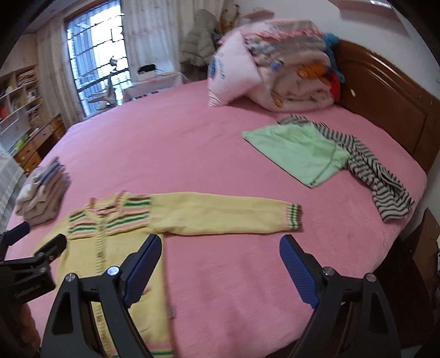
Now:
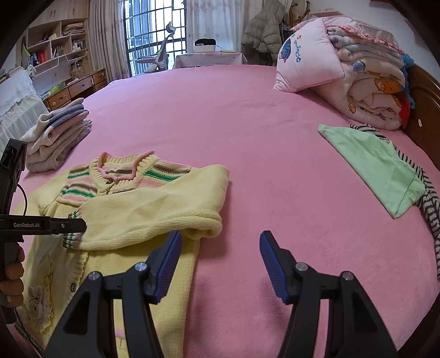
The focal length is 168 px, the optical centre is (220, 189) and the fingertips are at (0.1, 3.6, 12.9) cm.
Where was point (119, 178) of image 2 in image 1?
[108, 212]
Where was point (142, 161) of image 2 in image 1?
[120, 198]
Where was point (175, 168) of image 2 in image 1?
[141, 197]
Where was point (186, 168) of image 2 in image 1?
[148, 195]
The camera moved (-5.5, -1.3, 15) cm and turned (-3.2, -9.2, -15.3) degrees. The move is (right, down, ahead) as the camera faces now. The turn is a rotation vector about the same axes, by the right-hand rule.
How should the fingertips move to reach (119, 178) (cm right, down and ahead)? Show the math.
In image 1: (108, 212)
Lens distortion: too large to triangulate
Estimated depth ≈ 24.6 cm
Right of the camera ≈ -17.0 cm
Down from the camera ≈ -1.8 cm
From the fingertips = (right, down, depth) − fingertips = (-17.0, -1.8, 24.6) − (0.1, 3.6, 12.9) = (-17.1, -5.4, 11.7) cm
Would closing now pinch that exact spot? no
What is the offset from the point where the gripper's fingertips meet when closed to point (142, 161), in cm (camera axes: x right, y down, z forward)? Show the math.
In image 1: (120, 198)
Lens distortion: too large to triangulate
Estimated depth ≈ 25.2 cm
Right of the camera ≈ -12.7 cm
Down from the camera ≈ -4.5 cm
From the fingertips = (right, down, depth) − fingertips = (-12.7, -4.5, 25.2) − (0.1, 3.6, 12.9) = (-12.8, -8.1, 12.3) cm
Would closing now pinch that exact spot? no
